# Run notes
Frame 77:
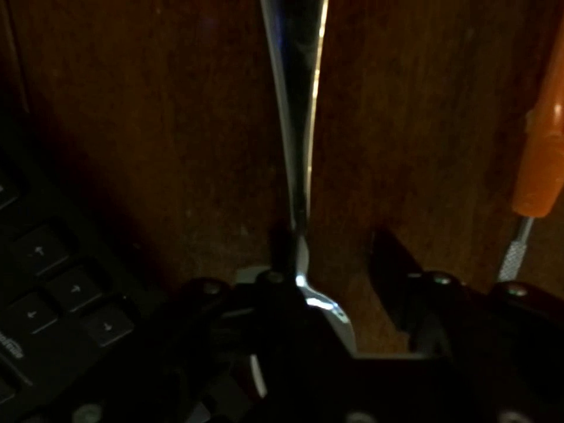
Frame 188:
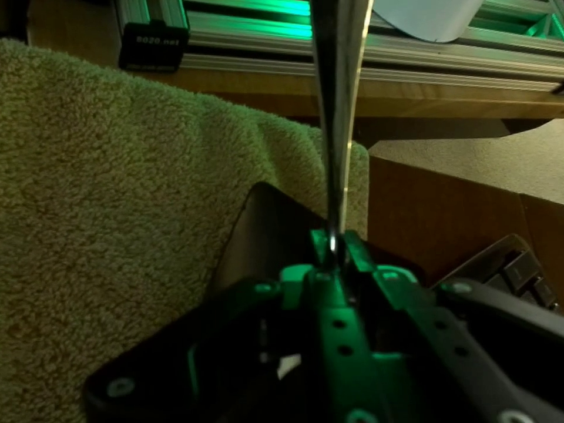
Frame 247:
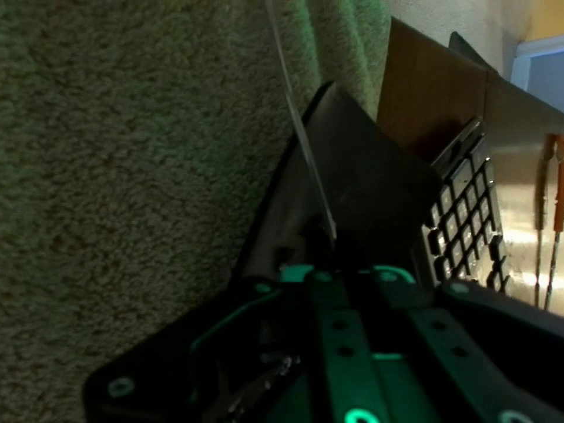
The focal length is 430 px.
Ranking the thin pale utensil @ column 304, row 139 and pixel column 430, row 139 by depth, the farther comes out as pixel column 430, row 139.
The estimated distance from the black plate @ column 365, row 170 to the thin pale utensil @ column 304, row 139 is 4.5 centimetres.
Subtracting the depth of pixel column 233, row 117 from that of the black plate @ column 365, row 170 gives 2.7 centimetres.
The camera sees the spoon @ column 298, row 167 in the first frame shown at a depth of 15.5 centimetres.
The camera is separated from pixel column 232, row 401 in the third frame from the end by 18.9 centimetres.
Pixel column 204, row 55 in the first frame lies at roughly 14.3 centimetres from the camera.
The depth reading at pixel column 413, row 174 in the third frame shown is 21.3 centimetres.
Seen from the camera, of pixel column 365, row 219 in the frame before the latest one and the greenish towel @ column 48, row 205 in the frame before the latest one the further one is pixel column 365, row 219 in the frame before the latest one.
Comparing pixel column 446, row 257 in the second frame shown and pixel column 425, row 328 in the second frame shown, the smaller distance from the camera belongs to pixel column 425, row 328 in the second frame shown.
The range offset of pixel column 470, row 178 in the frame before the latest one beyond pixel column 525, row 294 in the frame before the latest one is 126.4 centimetres.
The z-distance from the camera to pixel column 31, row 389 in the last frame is 11.9 centimetres.
